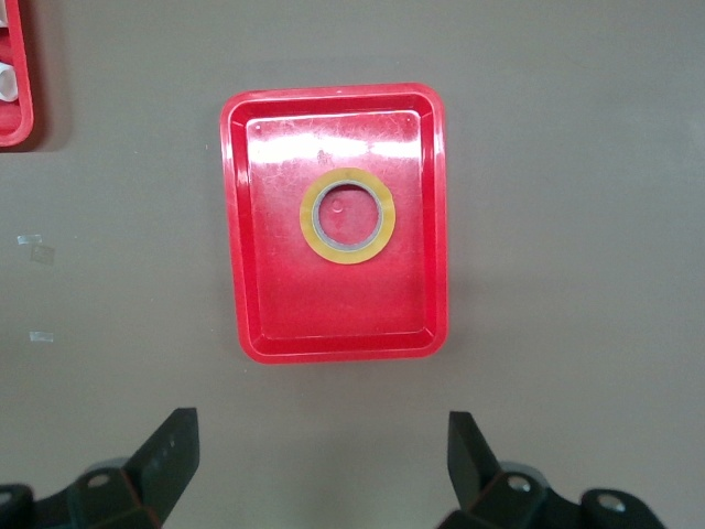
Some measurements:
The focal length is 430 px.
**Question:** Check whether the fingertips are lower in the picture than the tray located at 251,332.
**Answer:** Yes.

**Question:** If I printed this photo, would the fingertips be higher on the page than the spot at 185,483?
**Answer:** Yes.

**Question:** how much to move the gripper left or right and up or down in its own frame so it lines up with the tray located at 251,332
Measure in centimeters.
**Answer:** 11.8 centimeters left / 6.9 centimeters down.

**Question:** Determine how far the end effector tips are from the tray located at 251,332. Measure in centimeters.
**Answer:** 40.2 centimeters.

